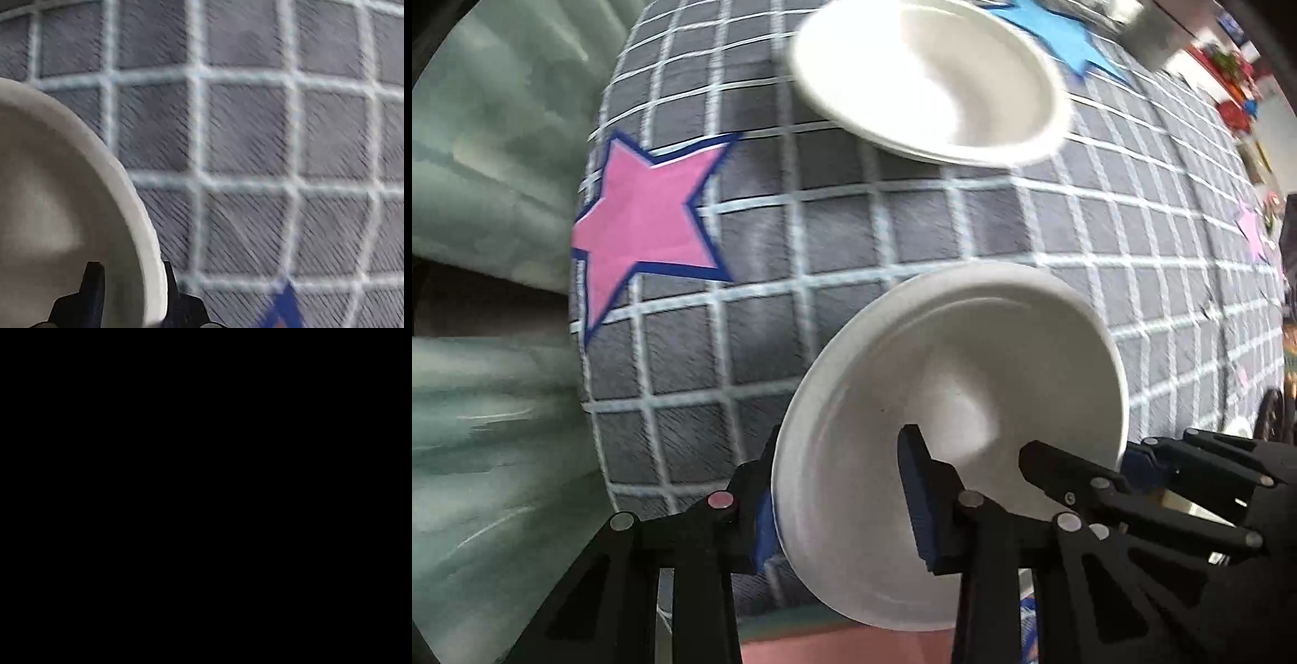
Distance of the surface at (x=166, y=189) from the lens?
Approx. 11.1cm
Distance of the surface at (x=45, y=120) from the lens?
Approx. 8.1cm
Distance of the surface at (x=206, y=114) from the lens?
Approx. 11.0cm
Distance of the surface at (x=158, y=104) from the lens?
Approx. 11.0cm
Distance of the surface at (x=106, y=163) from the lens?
Approx. 8.4cm
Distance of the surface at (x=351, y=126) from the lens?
Approx. 10.9cm
